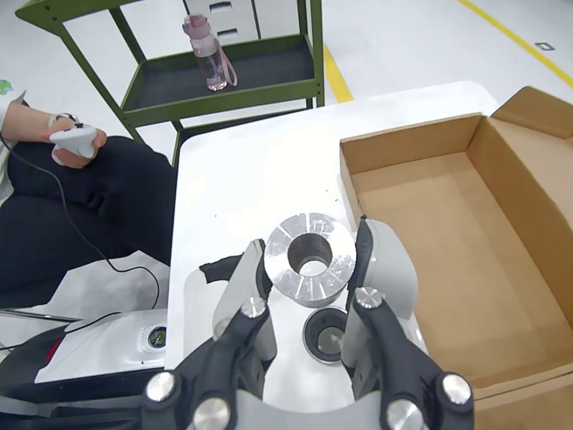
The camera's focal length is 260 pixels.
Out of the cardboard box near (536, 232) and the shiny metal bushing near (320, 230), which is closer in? shiny metal bushing
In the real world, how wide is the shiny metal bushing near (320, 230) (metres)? 0.039
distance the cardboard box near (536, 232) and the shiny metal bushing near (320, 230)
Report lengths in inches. 12.6
